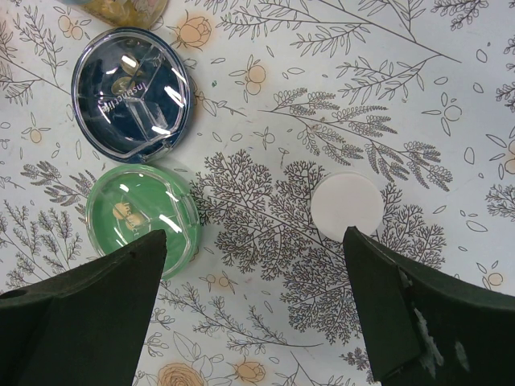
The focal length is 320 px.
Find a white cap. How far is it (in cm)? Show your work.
Position in the image: (348, 200)
Edges: (311, 214), (380, 196)
Size in pixels = √((380 - 311)² + (214 - 196)²) = 71 px
Actual size ≈ 3.8 cm
Distance from the camera = focal length × actual size / size in pixels = 320 × 3.8 / 71 = 17.1 cm
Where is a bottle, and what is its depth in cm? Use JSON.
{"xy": [140, 14], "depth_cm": 16.9}
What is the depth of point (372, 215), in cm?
16.9
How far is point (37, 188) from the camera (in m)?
0.224
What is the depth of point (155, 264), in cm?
13.3
